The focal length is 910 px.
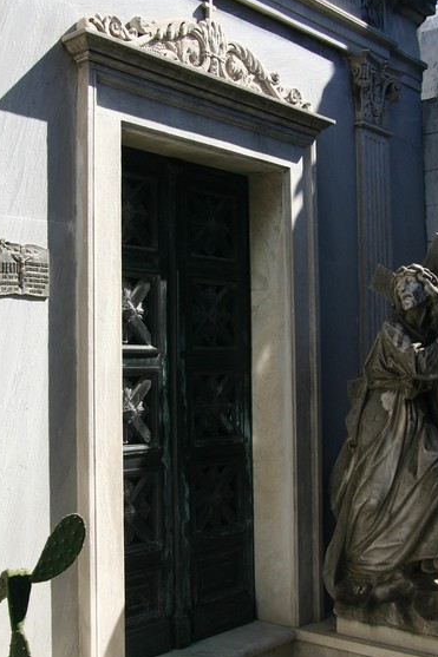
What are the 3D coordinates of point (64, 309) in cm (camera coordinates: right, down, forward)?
(-77, -10, 457)

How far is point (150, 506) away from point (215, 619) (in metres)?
0.94

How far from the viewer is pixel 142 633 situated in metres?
5.26

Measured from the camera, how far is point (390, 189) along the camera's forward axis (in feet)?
23.6

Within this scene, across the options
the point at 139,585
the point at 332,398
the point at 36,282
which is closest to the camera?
the point at 36,282

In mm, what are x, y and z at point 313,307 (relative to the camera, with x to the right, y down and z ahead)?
(637, -144, 6134)

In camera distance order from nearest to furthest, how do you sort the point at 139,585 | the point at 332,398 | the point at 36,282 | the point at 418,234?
the point at 36,282 → the point at 139,585 → the point at 332,398 → the point at 418,234

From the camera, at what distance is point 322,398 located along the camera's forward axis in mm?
6304

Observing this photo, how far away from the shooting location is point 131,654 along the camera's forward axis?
520cm

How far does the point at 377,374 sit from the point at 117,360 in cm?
164

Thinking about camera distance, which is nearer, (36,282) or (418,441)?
(36,282)

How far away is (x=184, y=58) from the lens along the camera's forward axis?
5.21 metres

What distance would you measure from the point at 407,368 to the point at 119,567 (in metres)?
1.93

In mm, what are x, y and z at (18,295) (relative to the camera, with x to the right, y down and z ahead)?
(-957, -158, 4354)

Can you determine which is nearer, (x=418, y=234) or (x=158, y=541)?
(x=158, y=541)

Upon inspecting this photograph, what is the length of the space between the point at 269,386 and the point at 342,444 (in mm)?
655

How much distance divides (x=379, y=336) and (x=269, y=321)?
36.5 inches

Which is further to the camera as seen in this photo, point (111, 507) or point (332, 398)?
point (332, 398)

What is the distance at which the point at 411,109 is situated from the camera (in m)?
7.61

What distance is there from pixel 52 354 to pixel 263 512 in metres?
2.19

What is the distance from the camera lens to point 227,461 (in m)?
5.93

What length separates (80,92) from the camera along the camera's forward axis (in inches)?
183

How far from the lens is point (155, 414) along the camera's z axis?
212 inches
